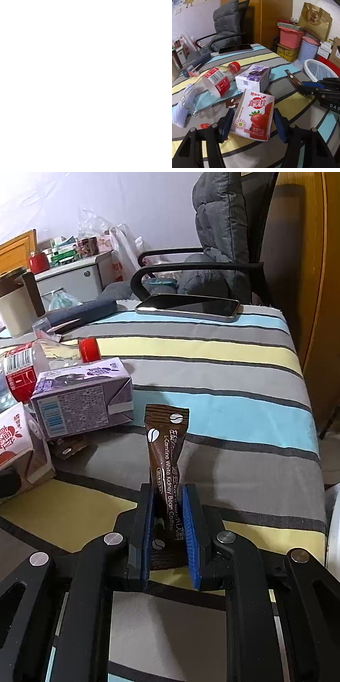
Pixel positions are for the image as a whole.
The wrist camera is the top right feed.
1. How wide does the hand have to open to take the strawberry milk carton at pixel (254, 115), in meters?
It measures about 0.050m.
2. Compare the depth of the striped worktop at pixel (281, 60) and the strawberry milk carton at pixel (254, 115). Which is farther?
The more distant is the striped worktop.
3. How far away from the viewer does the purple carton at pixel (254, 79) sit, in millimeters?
Looks like 132mm.
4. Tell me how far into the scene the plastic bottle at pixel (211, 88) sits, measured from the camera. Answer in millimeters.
Roughly 123mm from the viewpoint.
